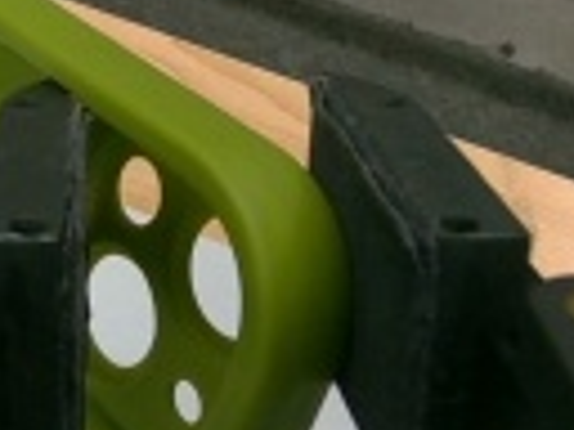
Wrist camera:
How far is it from the spot at (11, 226) over to the green phone case at (284, 293) in centimeters? Number only.
2.5
I need to know: is the spot at (11, 226) over 13 cm from the camera? True or false?
False.
Could you tell me how far apart the spot at (56, 275) and the spot at (473, 64) really are in centimeters? Number only.
137.7
Depth order question: does the green phone case at (284, 293) come after the spot at (307, 42) going away from the camera? True or false?
False.
What depth does the camera see the spot at (213, 33) at in centimeters? Number only.
131.7
Is the camera closer to the spot at (473, 64) than to the spot at (56, 275)? True or false?
False.
farther from camera: the spot at (29, 423) than the spot at (553, 6)? True or false?
False.
